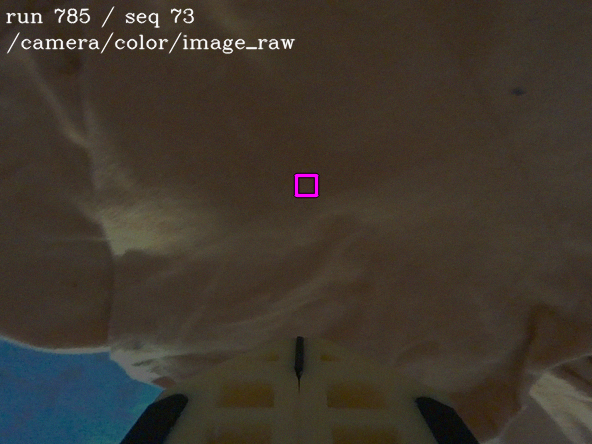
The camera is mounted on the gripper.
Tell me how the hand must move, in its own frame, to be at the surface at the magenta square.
0.001m to the right, then 0.023m up, then 0.044m forward
